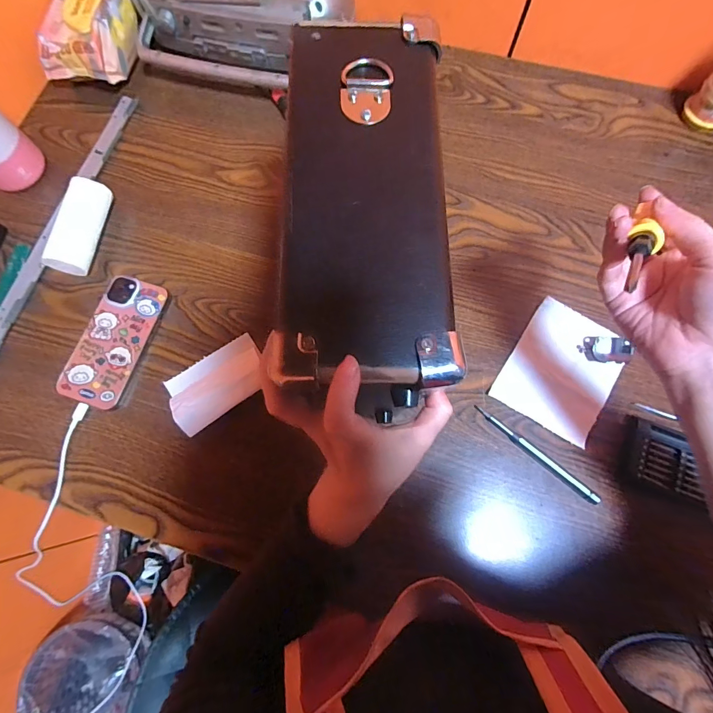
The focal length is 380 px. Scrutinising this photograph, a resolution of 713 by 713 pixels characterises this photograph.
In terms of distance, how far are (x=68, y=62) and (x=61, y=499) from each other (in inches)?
20.44

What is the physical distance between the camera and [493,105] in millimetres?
492

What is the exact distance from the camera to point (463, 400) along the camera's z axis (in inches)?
15.65

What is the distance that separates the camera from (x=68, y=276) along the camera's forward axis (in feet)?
1.428

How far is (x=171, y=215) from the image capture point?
45.7 cm

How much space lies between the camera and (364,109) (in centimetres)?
22.5

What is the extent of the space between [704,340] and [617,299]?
0.178 ft

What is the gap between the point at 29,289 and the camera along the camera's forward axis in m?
0.428

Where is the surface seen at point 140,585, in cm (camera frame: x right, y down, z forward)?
(-47.3, 50.1, 82.2)

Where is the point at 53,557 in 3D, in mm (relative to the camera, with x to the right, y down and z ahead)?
(-735, 488, 911)

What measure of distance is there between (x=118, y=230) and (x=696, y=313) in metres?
0.556

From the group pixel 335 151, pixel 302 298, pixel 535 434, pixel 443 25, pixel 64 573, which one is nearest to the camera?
pixel 302 298

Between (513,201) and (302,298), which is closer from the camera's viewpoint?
(302,298)

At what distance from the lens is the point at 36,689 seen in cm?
79.7

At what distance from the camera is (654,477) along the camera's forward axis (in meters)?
0.364

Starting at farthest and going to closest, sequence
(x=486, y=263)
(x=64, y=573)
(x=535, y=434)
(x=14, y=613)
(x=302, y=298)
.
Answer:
1. (x=64, y=573)
2. (x=14, y=613)
3. (x=486, y=263)
4. (x=535, y=434)
5. (x=302, y=298)

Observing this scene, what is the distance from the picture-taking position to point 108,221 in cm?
45.1

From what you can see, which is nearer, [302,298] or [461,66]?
[302,298]

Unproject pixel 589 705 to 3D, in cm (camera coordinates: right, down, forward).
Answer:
(11.5, 17.2, 18.5)

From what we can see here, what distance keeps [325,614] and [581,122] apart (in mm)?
636

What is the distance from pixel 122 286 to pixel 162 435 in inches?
6.92

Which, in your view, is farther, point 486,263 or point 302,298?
point 486,263

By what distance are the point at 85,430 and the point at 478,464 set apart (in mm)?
409
